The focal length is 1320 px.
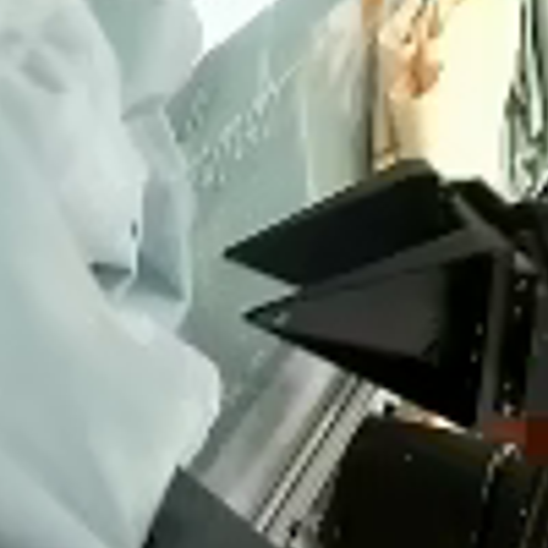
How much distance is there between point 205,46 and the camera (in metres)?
0.455

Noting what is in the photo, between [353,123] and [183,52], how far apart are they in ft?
0.681

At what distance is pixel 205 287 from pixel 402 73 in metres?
0.206

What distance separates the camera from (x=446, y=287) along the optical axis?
0.414 metres

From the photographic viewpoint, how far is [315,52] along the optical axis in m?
0.555

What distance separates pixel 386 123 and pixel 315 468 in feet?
0.560

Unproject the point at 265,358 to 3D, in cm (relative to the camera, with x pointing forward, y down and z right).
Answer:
(55.1, 3.5, -0.4)

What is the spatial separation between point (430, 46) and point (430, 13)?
2.3cm

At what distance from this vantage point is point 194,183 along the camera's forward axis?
464 millimetres

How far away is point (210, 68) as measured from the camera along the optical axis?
0.464 metres

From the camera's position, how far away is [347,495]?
24.57 inches

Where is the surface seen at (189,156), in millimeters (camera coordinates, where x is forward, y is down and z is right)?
(457, -41, -29)

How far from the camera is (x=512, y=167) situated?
3.020 feet

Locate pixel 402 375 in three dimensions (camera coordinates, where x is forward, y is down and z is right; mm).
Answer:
(426, 32, 41)

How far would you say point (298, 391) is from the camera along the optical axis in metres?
0.591

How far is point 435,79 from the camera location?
0.656m
